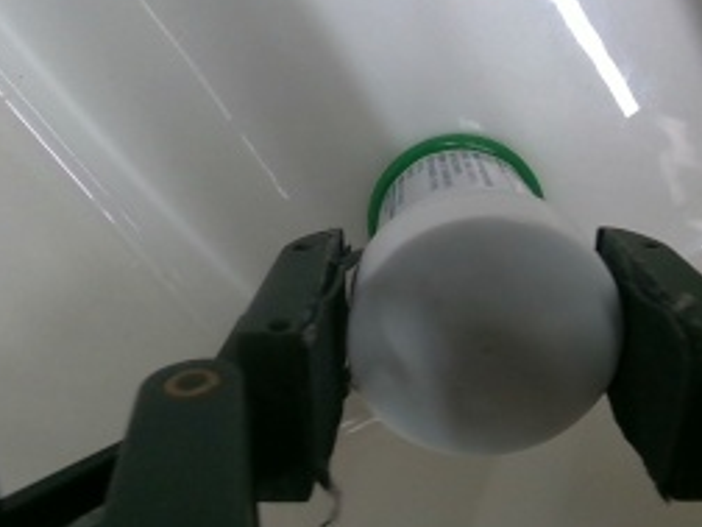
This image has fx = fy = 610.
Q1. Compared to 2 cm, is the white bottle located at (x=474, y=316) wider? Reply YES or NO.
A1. YES

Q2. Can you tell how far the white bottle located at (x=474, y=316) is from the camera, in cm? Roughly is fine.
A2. 8 cm

